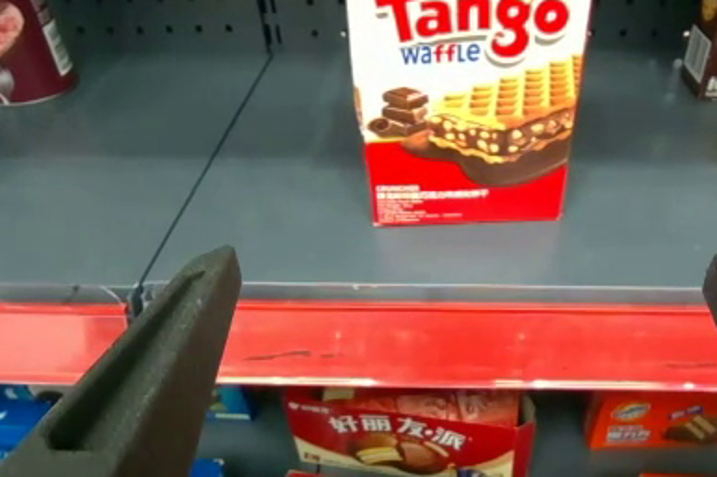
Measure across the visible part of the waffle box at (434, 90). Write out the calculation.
Actual size ≈ 11.2 cm
Opposite edges: (353, 90), (580, 90)
Apparent size = 580 - 353 = 227 px
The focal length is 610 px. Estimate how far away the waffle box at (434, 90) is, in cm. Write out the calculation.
Distance from the camera = focal length × actual size / apparent size = 610 × 11.2 / 227 = 30.1 cm
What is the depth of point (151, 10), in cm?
48.4
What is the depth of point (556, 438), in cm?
71.3
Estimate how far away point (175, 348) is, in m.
0.093
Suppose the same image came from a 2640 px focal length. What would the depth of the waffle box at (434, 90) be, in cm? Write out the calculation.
Distance from the camera = focal length × actual size / apparent size = 2640 × 11.2 / 227 = 130.3 cm
